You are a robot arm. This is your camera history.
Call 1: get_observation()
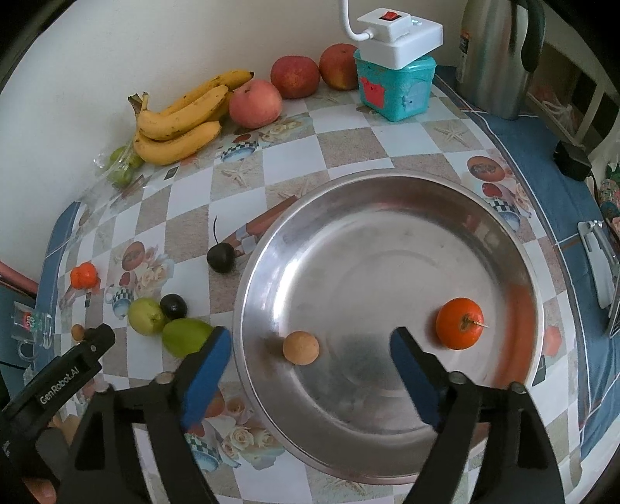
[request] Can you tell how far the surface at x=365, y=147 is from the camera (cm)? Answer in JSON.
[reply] {"value_cm": 22.8}
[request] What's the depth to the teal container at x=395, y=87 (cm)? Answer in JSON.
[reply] {"value_cm": 19.0}
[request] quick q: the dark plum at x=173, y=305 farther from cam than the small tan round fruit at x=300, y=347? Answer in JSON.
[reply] {"value": true}
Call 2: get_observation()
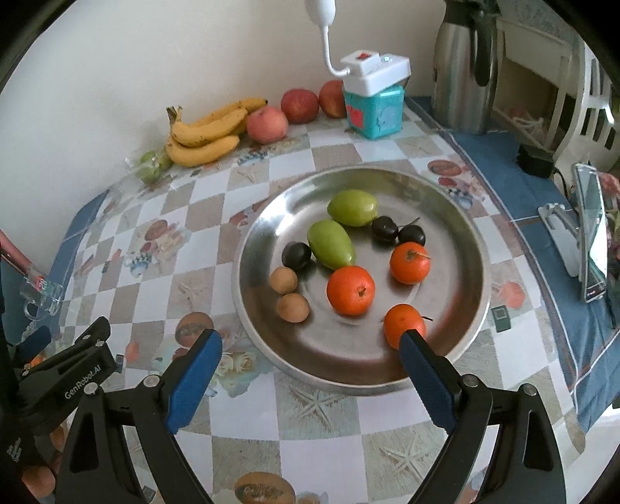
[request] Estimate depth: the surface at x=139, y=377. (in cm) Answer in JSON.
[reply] {"value_cm": 20.0}
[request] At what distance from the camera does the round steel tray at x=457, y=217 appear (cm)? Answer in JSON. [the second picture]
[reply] {"value_cm": 19.8}
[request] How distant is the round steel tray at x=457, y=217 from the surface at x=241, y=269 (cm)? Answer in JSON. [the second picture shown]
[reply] {"value_cm": 21.4}
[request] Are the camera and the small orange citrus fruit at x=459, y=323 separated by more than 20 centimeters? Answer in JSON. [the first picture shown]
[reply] {"value": false}
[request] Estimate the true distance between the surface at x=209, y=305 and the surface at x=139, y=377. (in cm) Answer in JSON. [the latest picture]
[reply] {"value_cm": 12.9}
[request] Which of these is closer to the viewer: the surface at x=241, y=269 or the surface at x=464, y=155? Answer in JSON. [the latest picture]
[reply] {"value": "surface at x=241, y=269"}
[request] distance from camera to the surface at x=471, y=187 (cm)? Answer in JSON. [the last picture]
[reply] {"value_cm": 24.5}
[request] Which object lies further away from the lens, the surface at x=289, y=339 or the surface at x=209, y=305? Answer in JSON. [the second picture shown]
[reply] {"value": "surface at x=209, y=305"}
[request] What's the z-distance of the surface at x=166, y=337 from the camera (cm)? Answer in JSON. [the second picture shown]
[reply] {"value_cm": 22.2}
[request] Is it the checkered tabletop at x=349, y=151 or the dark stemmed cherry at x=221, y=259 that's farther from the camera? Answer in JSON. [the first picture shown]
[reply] {"value": "checkered tabletop"}
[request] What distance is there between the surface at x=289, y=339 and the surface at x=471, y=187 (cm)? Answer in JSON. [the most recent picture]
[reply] {"value_cm": 28.5}
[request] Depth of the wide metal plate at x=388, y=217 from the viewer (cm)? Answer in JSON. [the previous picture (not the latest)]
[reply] {"value_cm": 19.2}
